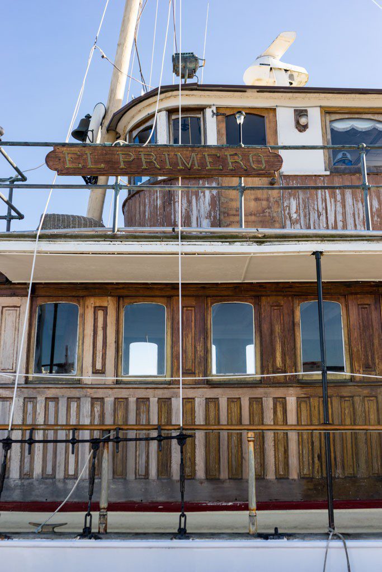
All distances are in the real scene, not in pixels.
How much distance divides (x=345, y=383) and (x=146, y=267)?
3285 millimetres

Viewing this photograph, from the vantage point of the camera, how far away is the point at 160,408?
756cm

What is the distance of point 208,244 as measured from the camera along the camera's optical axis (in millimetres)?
6395

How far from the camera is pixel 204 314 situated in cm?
788

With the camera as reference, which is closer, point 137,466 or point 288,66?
point 137,466

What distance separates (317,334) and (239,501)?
260 cm

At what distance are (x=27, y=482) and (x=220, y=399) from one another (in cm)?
290

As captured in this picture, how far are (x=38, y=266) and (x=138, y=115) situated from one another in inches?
141

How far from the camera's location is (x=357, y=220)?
820cm

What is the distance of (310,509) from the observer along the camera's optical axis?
684 cm

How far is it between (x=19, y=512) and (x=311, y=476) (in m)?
3.88

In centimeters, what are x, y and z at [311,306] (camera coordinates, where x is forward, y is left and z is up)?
(792, -179, -31)

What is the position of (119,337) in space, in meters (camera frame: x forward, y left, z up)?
(7.83, 1.05, -0.75)

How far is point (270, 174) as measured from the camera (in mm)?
6652

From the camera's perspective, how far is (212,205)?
8297 mm

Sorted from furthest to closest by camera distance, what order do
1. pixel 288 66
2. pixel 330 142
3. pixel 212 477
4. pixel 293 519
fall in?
pixel 288 66 > pixel 330 142 > pixel 212 477 > pixel 293 519

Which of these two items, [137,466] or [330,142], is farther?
[330,142]

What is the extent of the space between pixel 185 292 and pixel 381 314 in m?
2.91

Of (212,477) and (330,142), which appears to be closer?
(212,477)

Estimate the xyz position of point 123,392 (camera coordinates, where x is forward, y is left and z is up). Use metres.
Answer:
(7.60, 0.96, -1.52)

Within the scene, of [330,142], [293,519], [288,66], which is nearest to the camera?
[293,519]

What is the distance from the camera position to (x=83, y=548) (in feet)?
16.1

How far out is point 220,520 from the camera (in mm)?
6133
